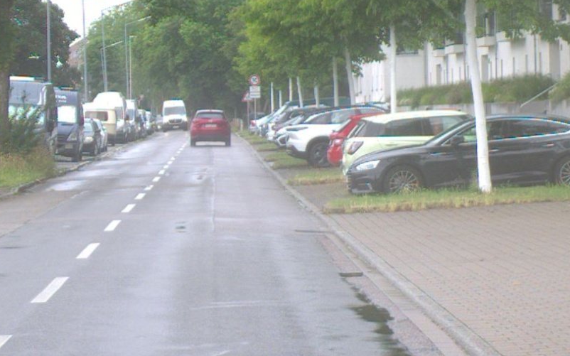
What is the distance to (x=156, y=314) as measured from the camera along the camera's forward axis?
1701cm

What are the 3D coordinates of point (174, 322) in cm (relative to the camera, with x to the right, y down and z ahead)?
(-75, 98, 1654)

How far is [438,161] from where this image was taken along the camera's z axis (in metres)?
40.1

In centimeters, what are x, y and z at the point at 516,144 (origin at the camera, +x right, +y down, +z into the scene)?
(382, -54, 4028)

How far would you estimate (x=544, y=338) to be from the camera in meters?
15.0

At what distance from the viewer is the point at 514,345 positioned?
1471 centimetres

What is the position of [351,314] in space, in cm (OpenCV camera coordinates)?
(49, 99, 1776)

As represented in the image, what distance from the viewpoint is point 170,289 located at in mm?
19298

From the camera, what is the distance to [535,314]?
1670 cm

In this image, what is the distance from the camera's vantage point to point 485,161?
40073mm

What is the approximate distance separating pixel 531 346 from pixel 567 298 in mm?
3334

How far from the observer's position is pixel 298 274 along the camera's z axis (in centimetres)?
2146

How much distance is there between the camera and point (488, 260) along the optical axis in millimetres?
22615
